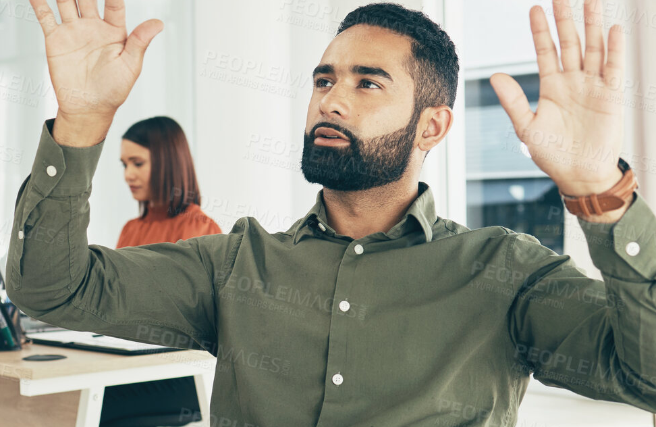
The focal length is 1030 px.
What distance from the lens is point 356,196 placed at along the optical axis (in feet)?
5.22

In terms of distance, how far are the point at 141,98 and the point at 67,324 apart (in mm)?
4460

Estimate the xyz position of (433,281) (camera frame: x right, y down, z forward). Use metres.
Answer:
(0.15, 0.10, 1.49)

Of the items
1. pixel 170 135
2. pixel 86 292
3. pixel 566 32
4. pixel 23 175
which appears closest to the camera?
pixel 566 32

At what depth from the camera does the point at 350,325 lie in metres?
1.47

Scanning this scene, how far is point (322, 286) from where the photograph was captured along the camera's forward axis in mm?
1530

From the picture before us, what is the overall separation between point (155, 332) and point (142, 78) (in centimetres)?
439

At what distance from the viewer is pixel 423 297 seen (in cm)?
148

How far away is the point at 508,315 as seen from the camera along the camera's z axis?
1463 millimetres

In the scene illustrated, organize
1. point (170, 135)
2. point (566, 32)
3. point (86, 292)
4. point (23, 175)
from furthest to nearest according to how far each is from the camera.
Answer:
point (23, 175)
point (170, 135)
point (86, 292)
point (566, 32)

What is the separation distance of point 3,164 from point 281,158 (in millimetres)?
1594

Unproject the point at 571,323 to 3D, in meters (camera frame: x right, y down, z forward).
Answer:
(0.32, 0.14, 1.38)

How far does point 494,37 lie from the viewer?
608 cm

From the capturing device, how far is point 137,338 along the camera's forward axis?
5.26 ft

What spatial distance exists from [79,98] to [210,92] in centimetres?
457

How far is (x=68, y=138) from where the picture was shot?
1341mm

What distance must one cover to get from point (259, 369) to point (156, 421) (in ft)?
5.32

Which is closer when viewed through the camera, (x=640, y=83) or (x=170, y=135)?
(x=170, y=135)

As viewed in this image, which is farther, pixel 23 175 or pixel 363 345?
pixel 23 175

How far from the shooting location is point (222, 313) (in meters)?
1.59

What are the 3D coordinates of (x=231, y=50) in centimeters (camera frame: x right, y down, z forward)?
(-54, -91, 574)

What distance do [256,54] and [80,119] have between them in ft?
14.9

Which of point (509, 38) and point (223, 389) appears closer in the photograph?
point (223, 389)
